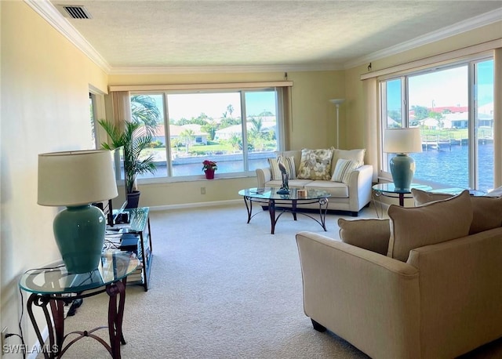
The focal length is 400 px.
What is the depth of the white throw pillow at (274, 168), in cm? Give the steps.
Edges: (273, 157), (276, 180)
Physical span ≈ 36.1 cm
Apparent span = sqrt((276 - 273)^2 + (180 - 157)^2) = 23 px
Distance from the camera = focal length * physical span / apparent span = 400 * 36.1 / 23 = 627.8 cm
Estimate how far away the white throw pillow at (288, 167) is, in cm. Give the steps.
Edges: (290, 156), (290, 179)
Physical span ≈ 37.1 cm
Apparent span = 179 - 156 = 23 px
Distance from the camera = focal length * physical span / apparent span = 400 * 37.1 / 23 = 645.2 cm
